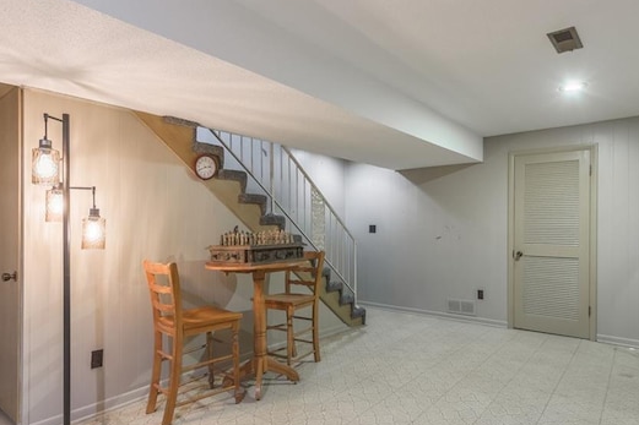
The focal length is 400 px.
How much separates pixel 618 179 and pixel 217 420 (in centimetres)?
440

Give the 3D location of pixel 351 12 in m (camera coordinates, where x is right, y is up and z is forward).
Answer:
(0.17, 1.07, 2.10)

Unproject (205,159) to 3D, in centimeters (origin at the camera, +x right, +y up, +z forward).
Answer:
(-94, 44, 336)

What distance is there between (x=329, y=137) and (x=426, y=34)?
1.45 m

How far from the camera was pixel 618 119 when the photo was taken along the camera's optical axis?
157 inches

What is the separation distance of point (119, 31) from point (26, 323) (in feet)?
6.21

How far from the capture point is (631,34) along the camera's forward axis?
2238 mm

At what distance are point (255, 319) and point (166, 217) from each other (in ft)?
3.47

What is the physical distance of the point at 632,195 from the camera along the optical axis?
3916 mm

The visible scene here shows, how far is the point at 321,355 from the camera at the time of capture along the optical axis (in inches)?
153

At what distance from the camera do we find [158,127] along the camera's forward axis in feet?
10.2

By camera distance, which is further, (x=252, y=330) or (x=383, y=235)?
(x=383, y=235)

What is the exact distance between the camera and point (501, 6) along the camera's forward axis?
1.98 metres

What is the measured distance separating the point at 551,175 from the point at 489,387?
2642 millimetres

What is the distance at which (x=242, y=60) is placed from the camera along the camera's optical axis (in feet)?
6.82

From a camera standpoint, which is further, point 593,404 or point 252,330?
point 252,330

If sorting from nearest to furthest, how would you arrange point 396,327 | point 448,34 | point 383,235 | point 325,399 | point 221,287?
point 448,34, point 325,399, point 221,287, point 396,327, point 383,235

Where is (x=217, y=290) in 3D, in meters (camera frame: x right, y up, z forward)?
(-0.88, -0.68, 3.51)

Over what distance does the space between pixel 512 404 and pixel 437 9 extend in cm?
263

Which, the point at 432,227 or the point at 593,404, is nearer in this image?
the point at 593,404

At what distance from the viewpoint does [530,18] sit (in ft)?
6.87

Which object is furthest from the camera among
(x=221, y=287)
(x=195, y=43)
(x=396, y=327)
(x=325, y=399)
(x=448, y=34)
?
(x=396, y=327)

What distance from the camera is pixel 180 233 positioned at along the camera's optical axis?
3261 millimetres
